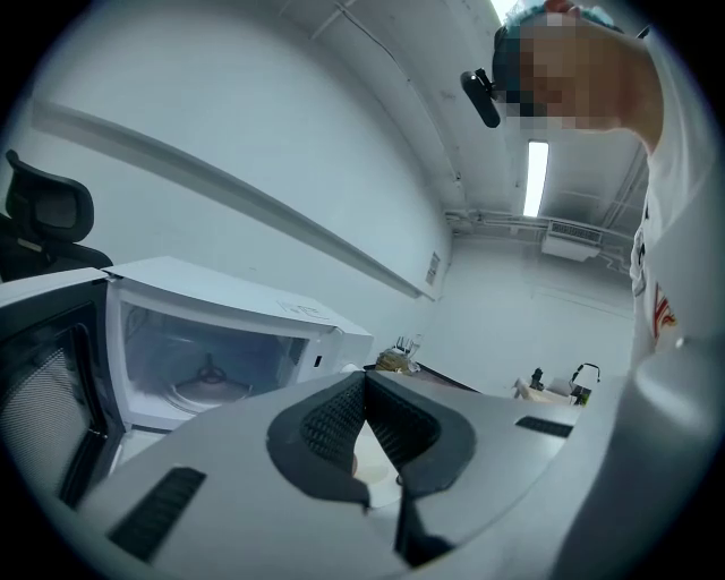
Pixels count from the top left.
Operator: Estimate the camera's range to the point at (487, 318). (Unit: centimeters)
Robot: 268.5 cm from the camera.
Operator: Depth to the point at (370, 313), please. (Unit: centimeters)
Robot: 215.4 cm from the camera.
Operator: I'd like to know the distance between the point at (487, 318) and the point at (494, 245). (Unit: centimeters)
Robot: roughly 145.8 cm
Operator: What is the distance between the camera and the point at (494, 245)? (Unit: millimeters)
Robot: 2838 mm, roughly.
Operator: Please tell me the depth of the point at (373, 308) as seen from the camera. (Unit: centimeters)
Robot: It's roughly 216.3 cm from the lens.
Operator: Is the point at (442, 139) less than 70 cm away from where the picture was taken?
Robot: nope
